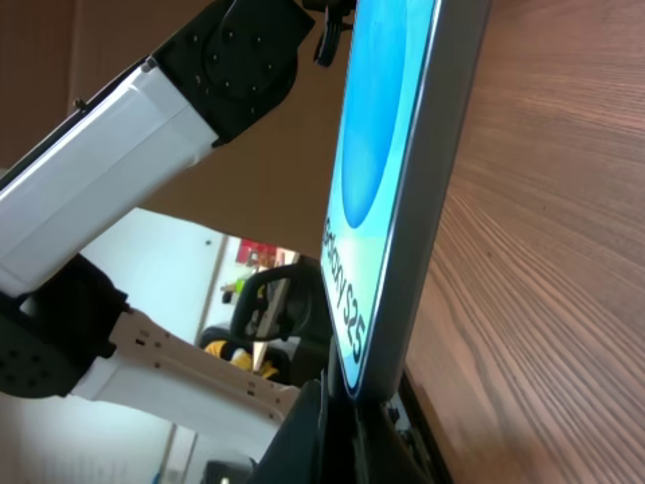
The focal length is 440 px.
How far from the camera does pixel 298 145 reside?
0.81 m

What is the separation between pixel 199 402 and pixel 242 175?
1.731 ft

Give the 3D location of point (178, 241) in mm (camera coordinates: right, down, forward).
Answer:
(-743, -4, 2283)

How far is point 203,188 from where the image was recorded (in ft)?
2.73

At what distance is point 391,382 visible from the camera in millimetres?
75

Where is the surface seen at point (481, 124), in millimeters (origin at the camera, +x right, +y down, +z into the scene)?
(200, -148, 537)

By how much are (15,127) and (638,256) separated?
968 millimetres

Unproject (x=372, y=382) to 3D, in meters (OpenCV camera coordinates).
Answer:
(0.009, 0.024, 0.075)

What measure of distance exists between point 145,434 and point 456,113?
3.06 meters

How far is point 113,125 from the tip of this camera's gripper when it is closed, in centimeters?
22.3

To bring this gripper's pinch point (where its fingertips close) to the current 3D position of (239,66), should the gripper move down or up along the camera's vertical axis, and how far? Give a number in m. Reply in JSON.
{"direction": "up", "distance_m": 0.126}

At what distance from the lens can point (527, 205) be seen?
0.42 meters

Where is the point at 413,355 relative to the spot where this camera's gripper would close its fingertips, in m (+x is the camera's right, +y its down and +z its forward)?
(0.115, 0.113, 0.470)

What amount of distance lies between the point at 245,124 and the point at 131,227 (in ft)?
7.19

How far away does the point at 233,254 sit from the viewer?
2329 millimetres

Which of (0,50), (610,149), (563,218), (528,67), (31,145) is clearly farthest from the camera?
(31,145)

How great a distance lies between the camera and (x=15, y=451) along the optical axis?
2.60 metres

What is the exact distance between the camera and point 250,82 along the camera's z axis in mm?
233

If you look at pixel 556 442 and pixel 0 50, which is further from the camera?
pixel 0 50

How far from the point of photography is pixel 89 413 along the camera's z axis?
8.458 ft

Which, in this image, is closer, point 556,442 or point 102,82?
point 556,442

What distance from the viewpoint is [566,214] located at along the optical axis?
0.37 meters

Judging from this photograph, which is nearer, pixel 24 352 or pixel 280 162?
pixel 24 352

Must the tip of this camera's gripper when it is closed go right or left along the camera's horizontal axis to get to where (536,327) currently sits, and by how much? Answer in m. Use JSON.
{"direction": "right", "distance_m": 0.182}

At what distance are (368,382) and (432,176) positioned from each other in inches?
1.45

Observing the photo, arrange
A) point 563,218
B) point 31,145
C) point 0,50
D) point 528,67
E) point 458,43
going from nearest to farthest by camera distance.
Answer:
point 458,43
point 563,218
point 528,67
point 0,50
point 31,145

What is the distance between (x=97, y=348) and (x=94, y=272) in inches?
2.56
